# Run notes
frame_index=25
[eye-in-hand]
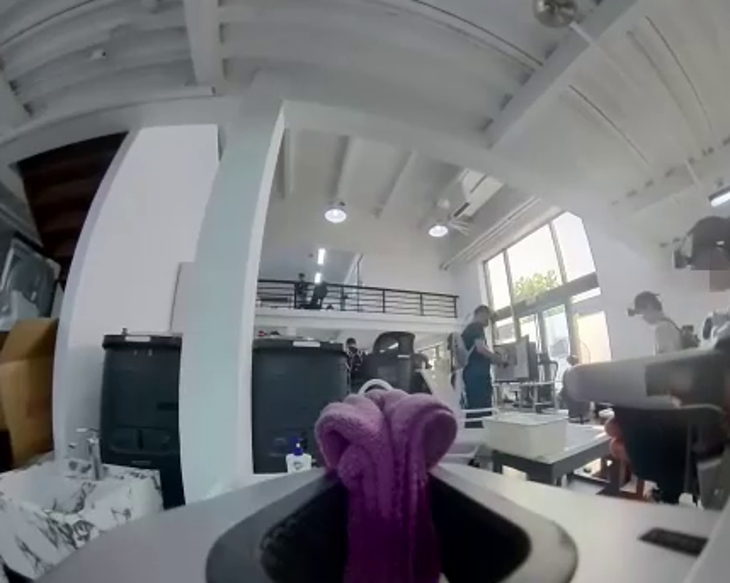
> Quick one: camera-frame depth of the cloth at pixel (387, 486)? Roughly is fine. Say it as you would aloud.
seven centimetres
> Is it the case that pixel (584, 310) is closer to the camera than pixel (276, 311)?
yes
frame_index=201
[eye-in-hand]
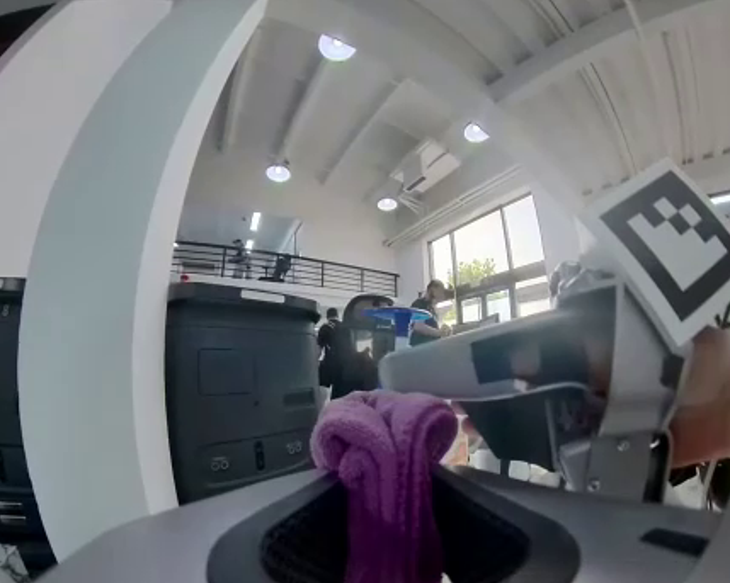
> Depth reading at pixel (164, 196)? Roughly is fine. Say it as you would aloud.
forty-two centimetres
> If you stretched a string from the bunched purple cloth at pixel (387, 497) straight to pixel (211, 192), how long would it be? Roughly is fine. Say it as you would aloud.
six hundred eighty centimetres
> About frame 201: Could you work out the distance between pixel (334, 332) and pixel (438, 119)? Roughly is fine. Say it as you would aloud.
five hundred fifty-nine centimetres
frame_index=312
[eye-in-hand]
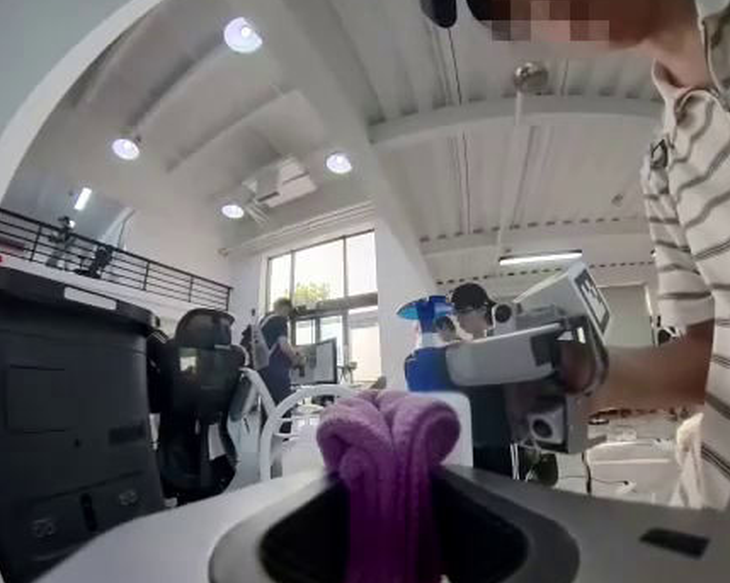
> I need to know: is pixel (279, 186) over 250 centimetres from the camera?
yes
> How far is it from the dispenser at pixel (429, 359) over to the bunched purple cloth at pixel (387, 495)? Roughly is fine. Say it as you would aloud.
eight centimetres
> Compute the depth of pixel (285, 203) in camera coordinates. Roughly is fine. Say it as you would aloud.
six hundred forty-three centimetres
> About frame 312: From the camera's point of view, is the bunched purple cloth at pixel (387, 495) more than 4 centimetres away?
yes
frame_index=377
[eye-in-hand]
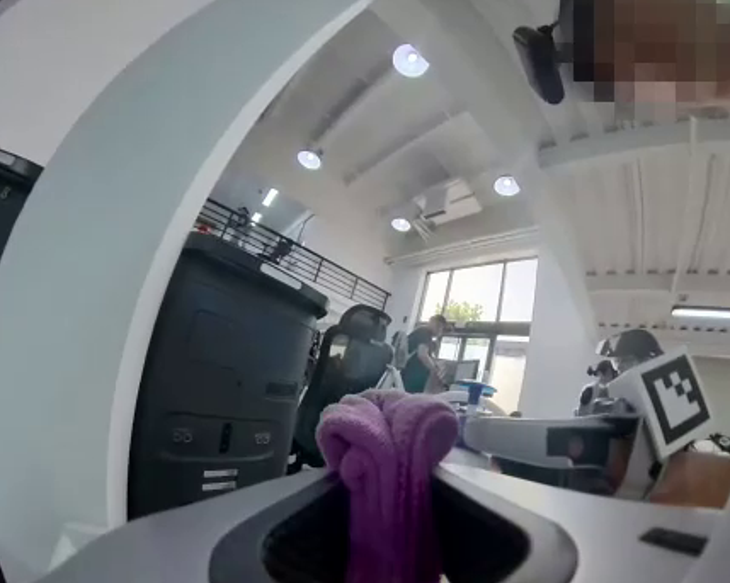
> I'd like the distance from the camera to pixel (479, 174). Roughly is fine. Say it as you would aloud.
five hundred twenty-two centimetres
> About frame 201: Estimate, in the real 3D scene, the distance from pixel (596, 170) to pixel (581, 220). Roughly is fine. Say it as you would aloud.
three hundred sixteen centimetres
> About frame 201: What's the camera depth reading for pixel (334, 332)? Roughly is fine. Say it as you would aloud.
one hundred fourteen centimetres
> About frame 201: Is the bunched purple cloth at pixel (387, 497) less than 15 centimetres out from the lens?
yes
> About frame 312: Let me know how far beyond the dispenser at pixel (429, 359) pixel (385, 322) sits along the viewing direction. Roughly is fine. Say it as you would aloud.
five hundred seven centimetres
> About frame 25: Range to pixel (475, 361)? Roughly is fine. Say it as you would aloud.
two hundred forty-two centimetres
